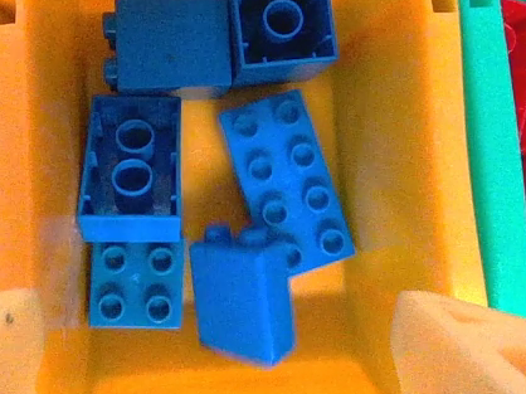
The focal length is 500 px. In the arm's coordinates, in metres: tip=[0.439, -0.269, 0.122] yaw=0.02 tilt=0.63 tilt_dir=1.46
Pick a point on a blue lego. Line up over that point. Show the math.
Blue lego: at (282, 173)
Spot straight below the gripper: (195, 238)
Error right in the image ≈ 0.030 m
Error up in the image ≈ 0.023 m
Image right, in the arm's axes = (cos(yaw), sin(yaw)) = (cos(0.02), sin(0.02)) = (1.000, 0.020)
Image up, in the arm's axes = (-sin(yaw), cos(yaw)) = (-0.020, 1.000)
Move = error right × image right + error up × image up = 0.030 × (1.000, 0.020) + 0.023 × (-0.020, 1.000) = (0.030, 0.024) m
Target = tip + move = (0.439, -0.269) + (0.030, 0.024) = (0.469, -0.245) m
Distance to move = √(0.030² + 0.024²) = 0.038 m
Lined up to begin with (within 0.02 m)? 0.038 ≥ 0.02, so no
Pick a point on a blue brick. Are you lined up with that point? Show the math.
Blue brick: at (128, 204)
Spot straight below the gripper: (195, 238)
Error right in the image ≈ -0.023 m
Error up in the image ≈ 0.012 m
Image right, in the arm's axes = (cos(yaw), sin(yaw)) = (cos(0.02), sin(0.02)) = (1.000, 0.020)
Image up, in the arm's axes = (-sin(yaw), cos(yaw)) = (-0.020, 1.000)
Move = error right × image right + error up × image up = -0.023 × (1.000, 0.020) + 0.012 × (-0.020, 1.000) = (-0.023, 0.012) m
Target = tip + move = (0.439, -0.269) + (-0.023, 0.012) = (0.416, -0.257) m
Distance to move = √((-0.023)² + 0.012²) = 0.026 m
Lined up (within 0.02 m)? 0.026 ≥ 0.02, so no
